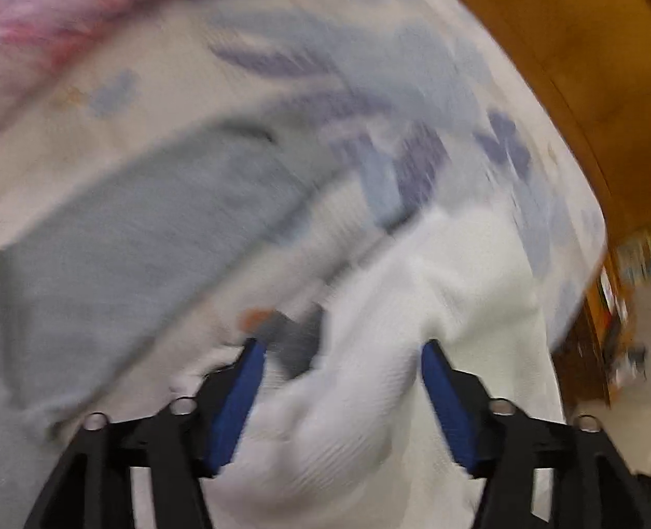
measured depth of the grey garment at [135, 252] - 0.262 metres
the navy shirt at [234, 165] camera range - not in this picture
can see the bed - yes
the point at [160, 212]-the point at [534, 48] closer to camera - the point at [160, 212]
camera range to the point at [526, 218] - 0.471 metres
